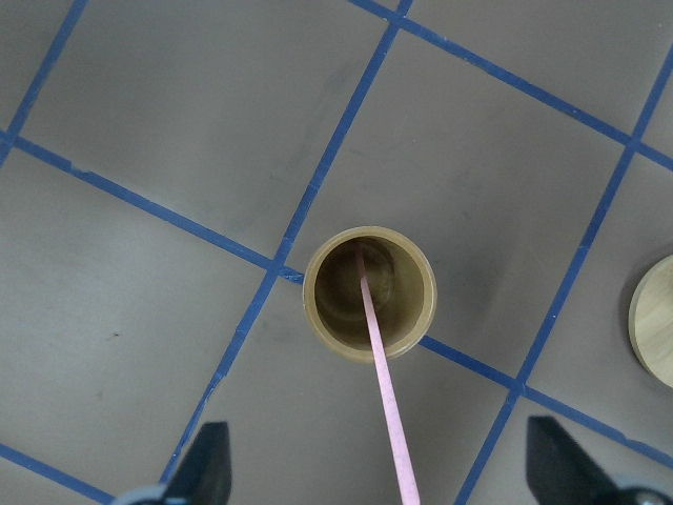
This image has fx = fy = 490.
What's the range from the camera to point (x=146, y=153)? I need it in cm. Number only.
41.0
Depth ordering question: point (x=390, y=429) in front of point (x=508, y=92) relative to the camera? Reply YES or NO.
YES.
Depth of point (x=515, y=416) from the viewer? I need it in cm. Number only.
43.0
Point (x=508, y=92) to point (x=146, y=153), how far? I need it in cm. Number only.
31.4
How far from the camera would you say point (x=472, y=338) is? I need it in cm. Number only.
42.7
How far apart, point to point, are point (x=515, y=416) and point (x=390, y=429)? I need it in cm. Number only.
23.4
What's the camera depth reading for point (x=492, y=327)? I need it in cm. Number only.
42.8
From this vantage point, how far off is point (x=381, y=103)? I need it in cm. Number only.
42.1
